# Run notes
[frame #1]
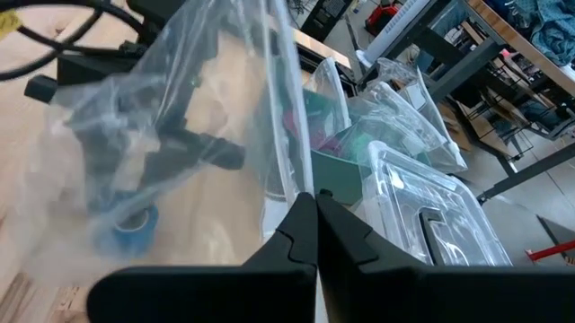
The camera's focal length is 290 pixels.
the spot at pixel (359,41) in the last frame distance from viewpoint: 3.17 meters
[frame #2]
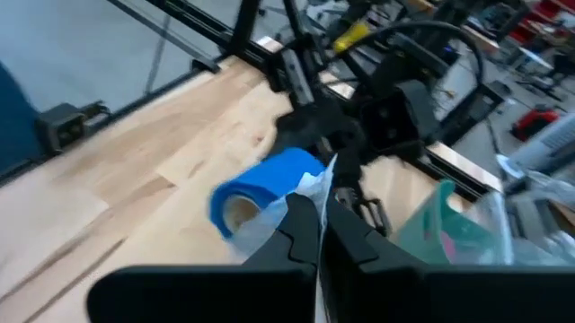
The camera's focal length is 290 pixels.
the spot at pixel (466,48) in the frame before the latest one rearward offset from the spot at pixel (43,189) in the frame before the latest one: 1.69 meters
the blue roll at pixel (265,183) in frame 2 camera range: 0.14 meters
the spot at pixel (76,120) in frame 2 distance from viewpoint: 0.36 meters
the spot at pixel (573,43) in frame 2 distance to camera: 3.84 meters
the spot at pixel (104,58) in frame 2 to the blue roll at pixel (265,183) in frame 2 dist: 1.88 meters
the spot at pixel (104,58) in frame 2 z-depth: 1.62 meters
